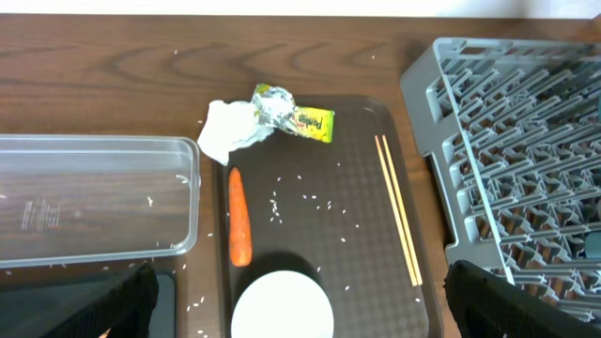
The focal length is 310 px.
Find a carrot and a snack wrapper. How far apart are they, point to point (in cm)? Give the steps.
Carrot: pixel (240, 243), depth ~ 39.3 cm
Snack wrapper: pixel (303, 121), depth ~ 48.9 cm
Offset in the image plane ~ 19.0 cm
Depth offset = 48.9 - 39.3 = 9.6 cm
Total distance = sqrt(offset in the image plane**2 + depth offset**2) = sqrt(19.0**2 + 9.6**2) = 21.3 cm
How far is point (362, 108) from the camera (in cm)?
52.8
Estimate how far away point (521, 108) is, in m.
0.516
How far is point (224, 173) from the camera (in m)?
0.442
